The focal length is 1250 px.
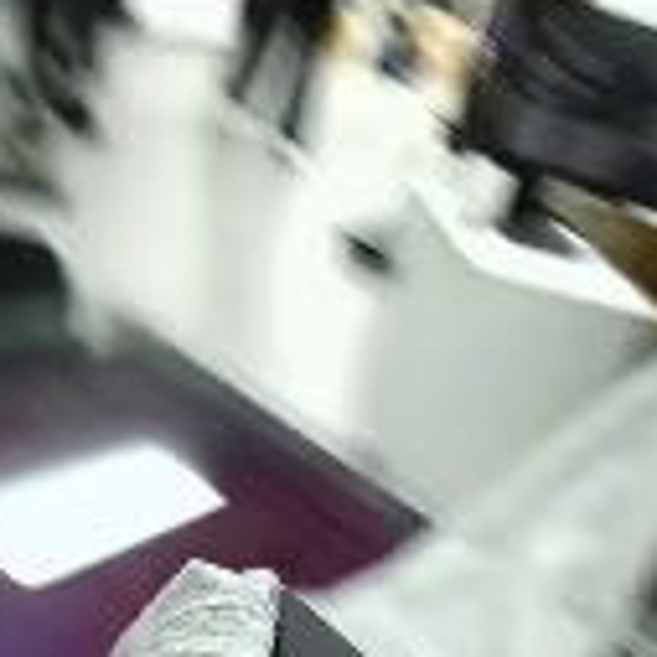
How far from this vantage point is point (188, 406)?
1.364 m

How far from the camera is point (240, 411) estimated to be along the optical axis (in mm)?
1397

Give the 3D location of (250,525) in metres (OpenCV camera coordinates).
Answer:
(-0.074, 0.189, 1.182)

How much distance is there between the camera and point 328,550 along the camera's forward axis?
46.75 inches

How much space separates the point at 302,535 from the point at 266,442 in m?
0.175

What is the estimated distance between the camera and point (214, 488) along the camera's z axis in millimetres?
1222

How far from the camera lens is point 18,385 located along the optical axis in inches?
50.23

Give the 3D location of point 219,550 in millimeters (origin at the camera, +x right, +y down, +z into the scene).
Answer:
(-99, 203, 1123)

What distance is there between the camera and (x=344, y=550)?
119.7 cm

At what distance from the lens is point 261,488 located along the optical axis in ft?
4.118

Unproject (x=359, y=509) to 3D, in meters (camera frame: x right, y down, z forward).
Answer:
(0.033, 0.188, 1.284)

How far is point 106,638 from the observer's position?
95.4 centimetres

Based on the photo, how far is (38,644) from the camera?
3.032 ft
